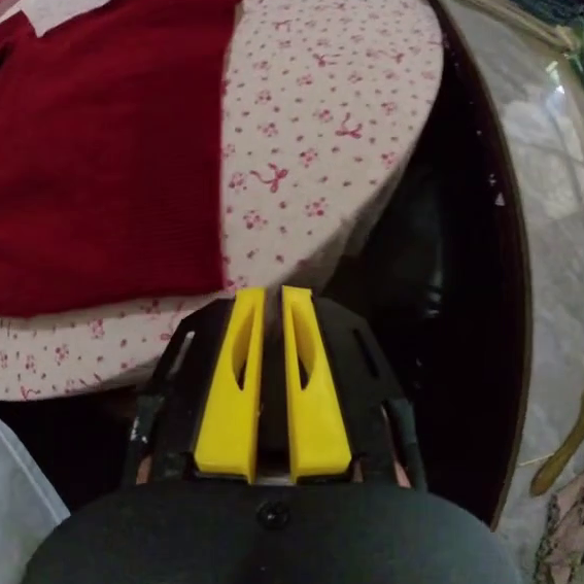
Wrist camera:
What's the range from the camera to the table at (330, 100)? Roughly is fine. -> 27 centimetres
Straight-line distance, the table at (330, 100) to pixel (165, 517)? Roughly is fine. -> 34 centimetres
Can you tell me whether pixel (267, 186) or pixel (165, 517) is closer to the camera? -> Pixel (165, 517)
